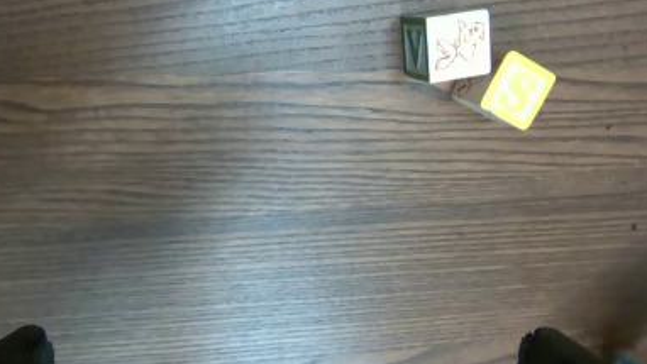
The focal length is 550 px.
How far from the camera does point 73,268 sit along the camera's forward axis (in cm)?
26.9

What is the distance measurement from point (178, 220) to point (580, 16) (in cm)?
23.5

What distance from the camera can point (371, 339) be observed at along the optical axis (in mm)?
325

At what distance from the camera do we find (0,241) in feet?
0.84

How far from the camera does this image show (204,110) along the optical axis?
0.860 feet

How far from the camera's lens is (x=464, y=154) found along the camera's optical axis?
0.30 meters

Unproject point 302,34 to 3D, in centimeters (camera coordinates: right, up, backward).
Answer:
(-1.1, 7.1, -26.3)

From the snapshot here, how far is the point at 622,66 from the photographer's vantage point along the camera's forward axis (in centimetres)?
31.2

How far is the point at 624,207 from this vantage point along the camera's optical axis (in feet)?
1.12

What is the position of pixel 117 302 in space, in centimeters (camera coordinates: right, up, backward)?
(-10.7, -6.2, -28.0)

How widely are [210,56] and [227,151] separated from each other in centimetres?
4.7

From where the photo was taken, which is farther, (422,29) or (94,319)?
(94,319)

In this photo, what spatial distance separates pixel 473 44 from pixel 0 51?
21.3cm

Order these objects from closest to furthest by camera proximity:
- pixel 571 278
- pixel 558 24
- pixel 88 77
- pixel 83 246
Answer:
pixel 88 77 < pixel 83 246 < pixel 558 24 < pixel 571 278

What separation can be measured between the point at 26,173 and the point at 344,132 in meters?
0.16

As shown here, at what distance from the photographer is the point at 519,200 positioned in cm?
32.1

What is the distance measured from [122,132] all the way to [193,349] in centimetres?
12.5

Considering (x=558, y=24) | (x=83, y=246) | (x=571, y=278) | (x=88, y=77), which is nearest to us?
(x=88, y=77)

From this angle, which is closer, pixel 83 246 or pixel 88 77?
pixel 88 77

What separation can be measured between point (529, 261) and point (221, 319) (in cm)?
18.2

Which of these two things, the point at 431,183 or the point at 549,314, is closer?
the point at 431,183

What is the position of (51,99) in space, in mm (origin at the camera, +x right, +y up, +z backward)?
(-126, 38, -243)

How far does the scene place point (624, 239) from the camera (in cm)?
34.7
